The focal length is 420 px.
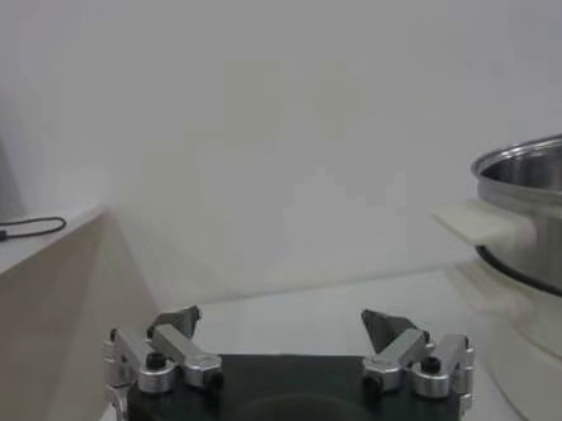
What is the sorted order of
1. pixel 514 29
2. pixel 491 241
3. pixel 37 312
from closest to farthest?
1. pixel 491 241
2. pixel 514 29
3. pixel 37 312

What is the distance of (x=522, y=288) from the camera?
32.1cm

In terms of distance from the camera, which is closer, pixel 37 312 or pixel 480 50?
pixel 480 50

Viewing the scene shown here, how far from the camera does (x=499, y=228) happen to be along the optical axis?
12.14 inches

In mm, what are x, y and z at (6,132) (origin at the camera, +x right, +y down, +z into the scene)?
(-450, -128, 664)

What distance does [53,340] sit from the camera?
75.9 cm

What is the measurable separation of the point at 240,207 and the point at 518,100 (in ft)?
1.478

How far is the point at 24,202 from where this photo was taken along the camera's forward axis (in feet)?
2.269

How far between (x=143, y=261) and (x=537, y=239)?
1.934ft

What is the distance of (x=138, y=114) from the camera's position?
65.1 cm

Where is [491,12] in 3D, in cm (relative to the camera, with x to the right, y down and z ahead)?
(29.9, -28.2, 60.1)

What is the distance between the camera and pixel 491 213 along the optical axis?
335 mm

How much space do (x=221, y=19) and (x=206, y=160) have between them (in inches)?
8.31

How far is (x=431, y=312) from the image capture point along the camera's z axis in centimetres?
57.0

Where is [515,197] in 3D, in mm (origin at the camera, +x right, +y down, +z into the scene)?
(173, -10, 312)

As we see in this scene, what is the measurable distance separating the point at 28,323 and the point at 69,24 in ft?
1.744

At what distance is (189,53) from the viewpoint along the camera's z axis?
0.628m

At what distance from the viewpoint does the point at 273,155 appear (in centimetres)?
66.0

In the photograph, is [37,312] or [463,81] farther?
[37,312]

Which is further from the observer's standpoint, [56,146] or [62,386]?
[62,386]

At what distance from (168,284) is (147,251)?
2.67 inches

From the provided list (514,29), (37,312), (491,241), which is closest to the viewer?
(491,241)

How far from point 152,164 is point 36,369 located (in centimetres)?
47.6
